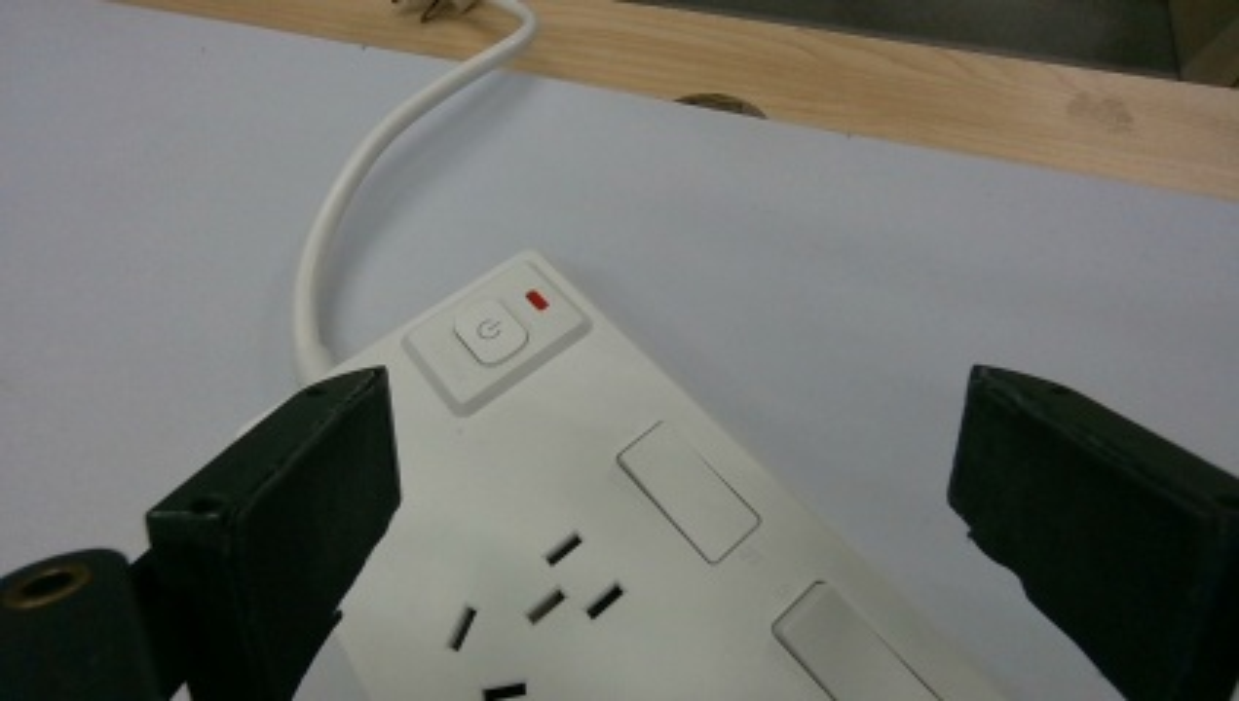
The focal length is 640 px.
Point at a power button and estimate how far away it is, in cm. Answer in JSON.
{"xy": [492, 334], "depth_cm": 14.8}
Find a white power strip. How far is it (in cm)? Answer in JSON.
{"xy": [603, 565], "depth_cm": 12.0}
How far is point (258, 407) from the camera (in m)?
0.17
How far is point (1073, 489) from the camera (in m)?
0.07
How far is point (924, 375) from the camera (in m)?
0.17
